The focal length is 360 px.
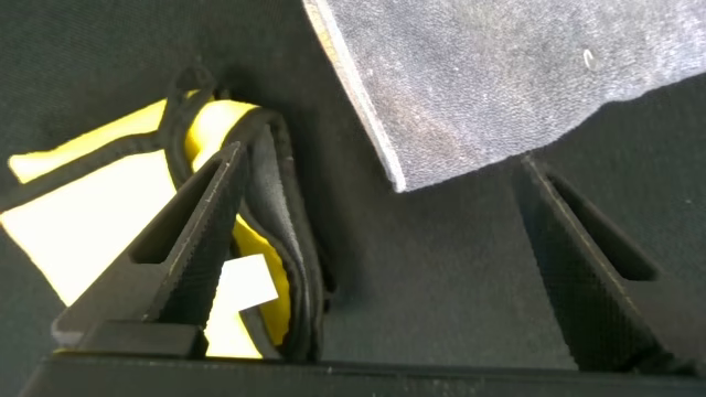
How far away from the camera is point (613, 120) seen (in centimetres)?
19.8

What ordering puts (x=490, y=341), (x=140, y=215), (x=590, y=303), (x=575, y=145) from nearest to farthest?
(x=590, y=303)
(x=140, y=215)
(x=575, y=145)
(x=490, y=341)

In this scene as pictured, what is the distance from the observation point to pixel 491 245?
0.720 feet

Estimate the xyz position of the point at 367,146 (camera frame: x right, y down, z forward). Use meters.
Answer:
(0.013, -0.030, 0.212)

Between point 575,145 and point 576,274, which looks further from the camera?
point 575,145

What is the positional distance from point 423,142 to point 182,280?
0.512 ft

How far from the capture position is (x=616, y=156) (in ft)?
0.664

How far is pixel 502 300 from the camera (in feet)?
0.746

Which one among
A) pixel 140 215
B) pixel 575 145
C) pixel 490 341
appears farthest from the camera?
pixel 490 341

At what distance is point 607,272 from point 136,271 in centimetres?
9.9

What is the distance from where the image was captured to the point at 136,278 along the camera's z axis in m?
0.070

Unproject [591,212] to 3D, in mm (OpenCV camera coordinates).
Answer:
(64, 4, 92)

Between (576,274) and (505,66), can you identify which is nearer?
(576,274)

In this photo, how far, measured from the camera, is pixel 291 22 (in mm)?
199

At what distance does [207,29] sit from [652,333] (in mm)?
227

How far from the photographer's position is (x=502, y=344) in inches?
9.24

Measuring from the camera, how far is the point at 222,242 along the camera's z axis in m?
0.098

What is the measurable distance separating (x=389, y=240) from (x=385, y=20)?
12.7cm

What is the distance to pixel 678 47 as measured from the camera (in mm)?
180

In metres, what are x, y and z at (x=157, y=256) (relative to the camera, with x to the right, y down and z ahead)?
(-0.042, 0.013, 0.080)

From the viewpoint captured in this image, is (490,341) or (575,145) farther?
(490,341)

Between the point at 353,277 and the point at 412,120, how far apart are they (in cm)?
10.5

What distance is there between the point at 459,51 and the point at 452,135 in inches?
1.73
